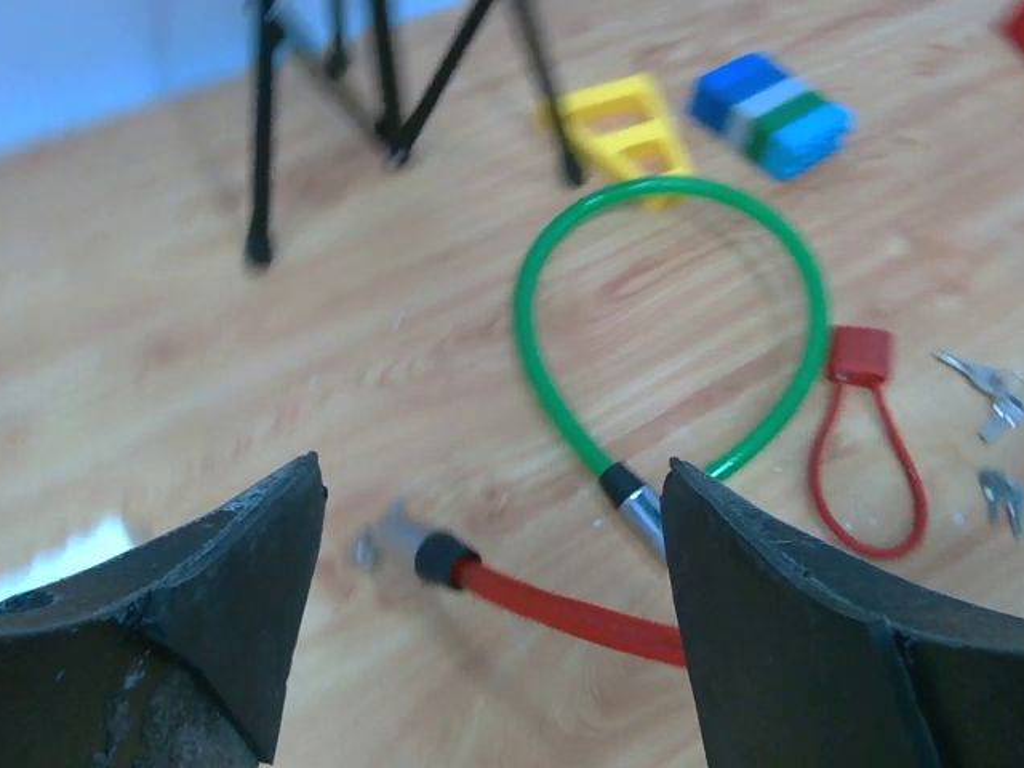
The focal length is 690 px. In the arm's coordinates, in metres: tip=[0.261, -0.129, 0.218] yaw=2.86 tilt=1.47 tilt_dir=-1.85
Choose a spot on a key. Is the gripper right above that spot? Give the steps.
Key: pixel (983, 381)
Spot straight below the gripper: (501, 670)
Gap right in the picture ≈ 0.288 m
Gap up in the picture ≈ 0.161 m
Picture right, in the arm's axes = (cos(yaw), sin(yaw)) = (cos(2.86), sin(2.86)) = (-0.961, 0.278)
Picture up, in the arm's axes = (-sin(yaw), cos(yaw)) = (-0.278, -0.961)
Move = gap right × picture right + gap up × picture up = 0.288 × (-0.961, 0.278) + 0.161 × (-0.278, -0.961) = (-0.322, -0.075) m
Goal = tip + move = (0.261, -0.129) + (-0.322, -0.075) = (-0.061, -0.204) m
Length of the move = √((-0.322)² + (-0.075)²) = 0.331 m
Lined up (within 0.02 m)? 0.331 ≥ 0.02, so no
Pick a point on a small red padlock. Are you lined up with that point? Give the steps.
Small red padlock: pixel (861, 357)
Spot straight below the gripper: (501, 670)
Gap right in the picture ≈ 0.208 m
Gap up in the picture ≈ 0.166 m
Picture right, in the arm's axes = (cos(yaw), sin(yaw)) = (cos(2.86), sin(2.86)) = (-0.961, 0.278)
Picture up, in the arm's axes = (-sin(yaw), cos(yaw)) = (-0.278, -0.961)
Move = gap right × picture right + gap up × picture up = 0.208 × (-0.961, 0.278) + 0.166 × (-0.278, -0.961) = (-0.246, -0.102) m
Goal = tip + move = (0.261, -0.129) + (-0.246, -0.102) = (0.015, -0.231) m
Length of the move = √((-0.246)² + (-0.102)²) = 0.266 m
Lined up (within 0.02 m)? 0.266 ≥ 0.02, so no
